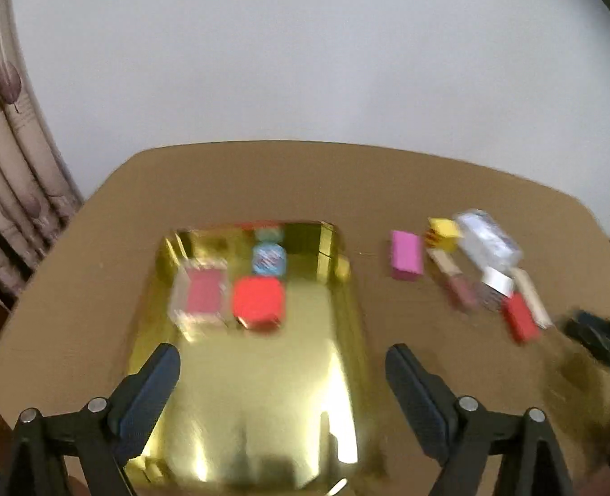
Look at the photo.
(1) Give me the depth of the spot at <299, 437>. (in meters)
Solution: 0.172 m.
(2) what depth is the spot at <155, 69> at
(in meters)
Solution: 0.402 m.
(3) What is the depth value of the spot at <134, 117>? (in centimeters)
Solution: 47.7 cm.
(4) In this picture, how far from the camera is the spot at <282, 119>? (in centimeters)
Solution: 49.2 cm.
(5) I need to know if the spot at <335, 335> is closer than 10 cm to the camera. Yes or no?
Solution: No.
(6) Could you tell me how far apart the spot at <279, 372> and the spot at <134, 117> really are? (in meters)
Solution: 0.592 m.
